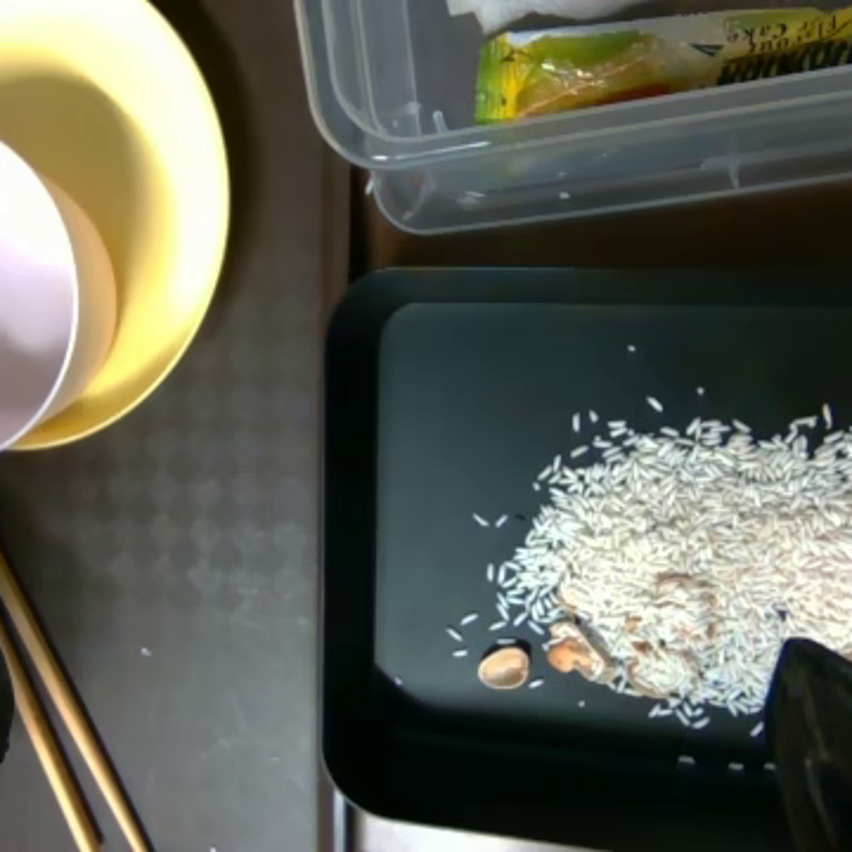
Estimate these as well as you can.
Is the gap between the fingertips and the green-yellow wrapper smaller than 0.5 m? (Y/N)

Y

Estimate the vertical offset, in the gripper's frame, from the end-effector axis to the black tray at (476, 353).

It's 0.021 m down in the gripper's frame.

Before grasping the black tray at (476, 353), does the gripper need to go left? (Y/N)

N

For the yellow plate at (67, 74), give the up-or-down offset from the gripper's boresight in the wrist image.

Estimate: 0.071 m up.

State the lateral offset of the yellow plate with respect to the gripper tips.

Close to 0.122 m to the left.

